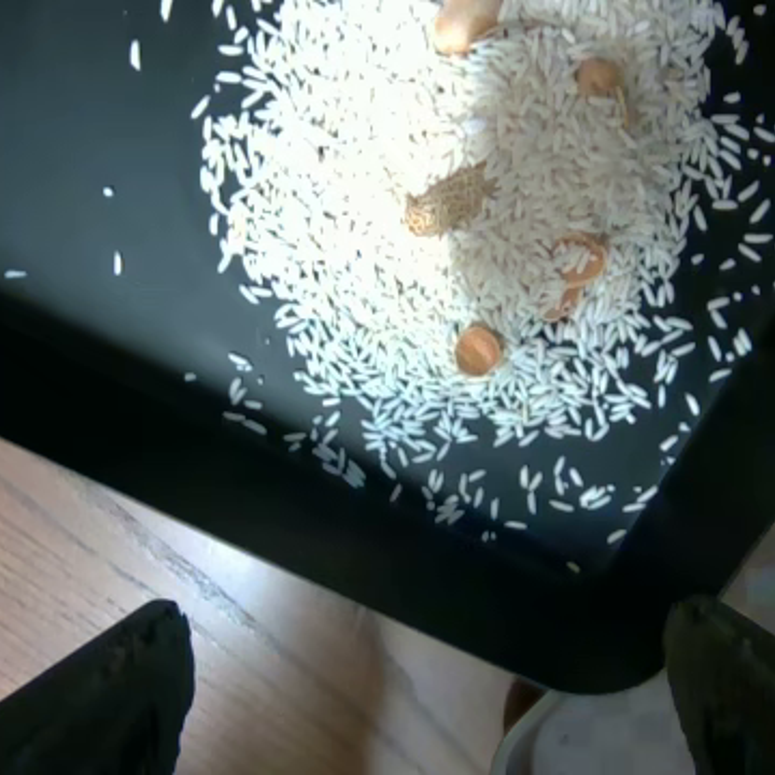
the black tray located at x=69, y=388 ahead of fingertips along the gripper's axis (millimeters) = 106
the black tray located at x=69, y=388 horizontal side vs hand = left
